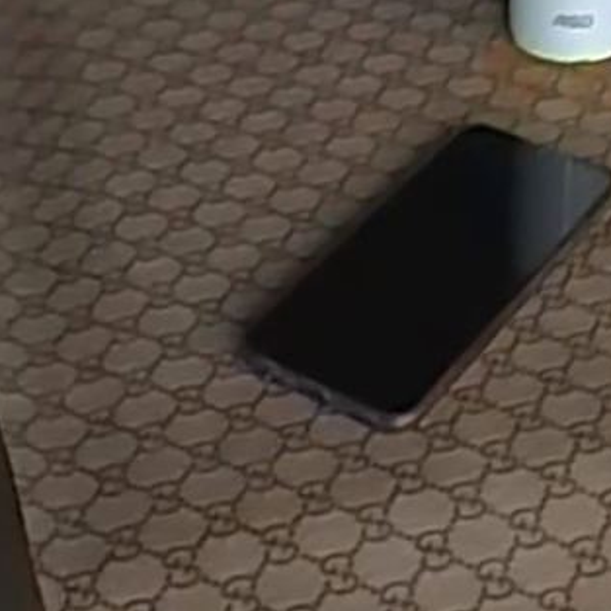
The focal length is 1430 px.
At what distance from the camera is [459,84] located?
0.607 m

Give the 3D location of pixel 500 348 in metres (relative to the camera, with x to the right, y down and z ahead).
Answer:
(0.068, 0.015, 0.496)

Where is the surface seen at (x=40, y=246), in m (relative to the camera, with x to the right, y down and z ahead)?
(-0.100, -0.022, 0.548)

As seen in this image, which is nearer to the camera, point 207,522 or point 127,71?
point 207,522

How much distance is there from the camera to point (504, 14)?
63.1cm

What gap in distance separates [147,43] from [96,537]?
0.254 m

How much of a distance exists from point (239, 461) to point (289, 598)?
2.03 inches

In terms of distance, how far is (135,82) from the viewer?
1.986ft

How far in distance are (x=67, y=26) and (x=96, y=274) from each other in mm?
151

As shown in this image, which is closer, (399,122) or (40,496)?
(40,496)

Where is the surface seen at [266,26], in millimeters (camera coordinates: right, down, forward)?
(-17, -124, 638)

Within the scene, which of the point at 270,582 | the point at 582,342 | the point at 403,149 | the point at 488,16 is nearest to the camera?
the point at 270,582

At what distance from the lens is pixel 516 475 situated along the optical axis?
0.459 meters

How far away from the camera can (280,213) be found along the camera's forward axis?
55.1 centimetres

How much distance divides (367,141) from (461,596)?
0.213m

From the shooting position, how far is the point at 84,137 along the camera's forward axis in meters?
0.587

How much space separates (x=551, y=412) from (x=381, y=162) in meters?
0.143

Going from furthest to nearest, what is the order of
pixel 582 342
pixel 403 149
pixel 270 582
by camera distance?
pixel 403 149, pixel 582 342, pixel 270 582

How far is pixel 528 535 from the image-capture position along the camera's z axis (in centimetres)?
44.8

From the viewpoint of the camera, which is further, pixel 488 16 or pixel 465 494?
pixel 488 16

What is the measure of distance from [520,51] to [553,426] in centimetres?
21.8

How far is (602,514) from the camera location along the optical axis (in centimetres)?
45.1

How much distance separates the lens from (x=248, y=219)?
0.549 metres
